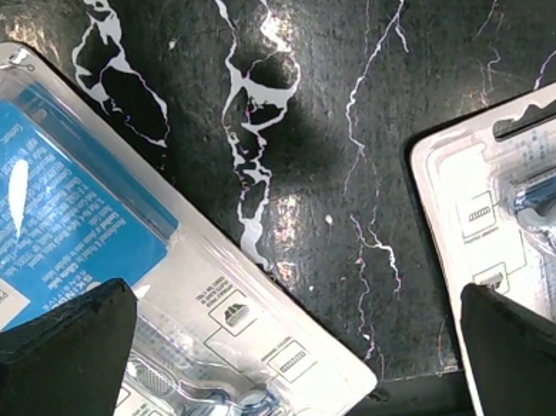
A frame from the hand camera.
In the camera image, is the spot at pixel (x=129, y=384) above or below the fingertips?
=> In the camera image, the spot at pixel (x=129, y=384) is below the fingertips.
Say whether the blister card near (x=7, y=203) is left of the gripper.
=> yes
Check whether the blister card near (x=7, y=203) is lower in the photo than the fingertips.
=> No.
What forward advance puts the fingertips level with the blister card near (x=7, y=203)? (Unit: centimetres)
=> Close to 3.2 cm.
